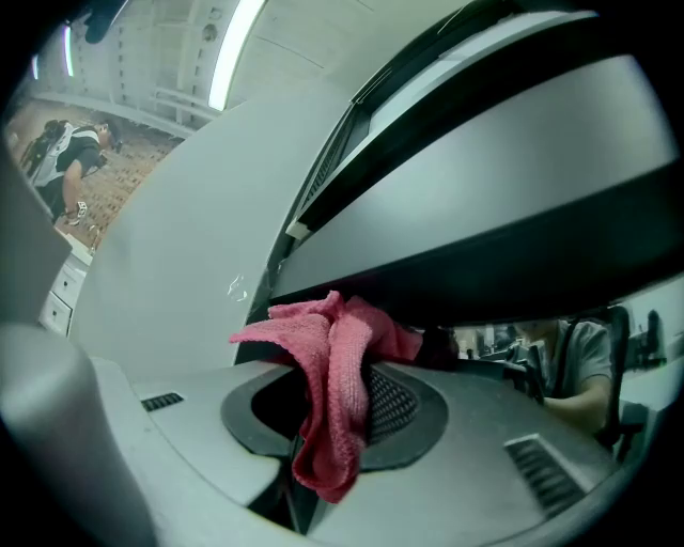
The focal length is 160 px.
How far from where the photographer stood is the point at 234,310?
20.2 centimetres

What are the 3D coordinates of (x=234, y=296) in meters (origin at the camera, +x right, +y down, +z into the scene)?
(-0.150, 0.036, 0.206)

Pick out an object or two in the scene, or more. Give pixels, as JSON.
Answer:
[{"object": "dark frame bar", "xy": [513, 256]}, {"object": "cloth", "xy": [331, 417]}]

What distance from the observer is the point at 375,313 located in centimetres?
9.6

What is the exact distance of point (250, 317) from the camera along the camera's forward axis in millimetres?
197

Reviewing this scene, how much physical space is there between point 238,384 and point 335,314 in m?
0.062

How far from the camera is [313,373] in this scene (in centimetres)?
7.6

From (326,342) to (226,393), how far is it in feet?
0.183

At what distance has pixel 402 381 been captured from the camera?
61 millimetres

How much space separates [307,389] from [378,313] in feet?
0.204

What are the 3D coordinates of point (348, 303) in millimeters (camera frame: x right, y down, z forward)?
(6, 20, 99)

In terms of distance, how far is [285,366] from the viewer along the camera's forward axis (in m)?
0.071

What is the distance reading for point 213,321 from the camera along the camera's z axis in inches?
7.23

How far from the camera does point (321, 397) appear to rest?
0.077 m

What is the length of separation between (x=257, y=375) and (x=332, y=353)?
0.040 m
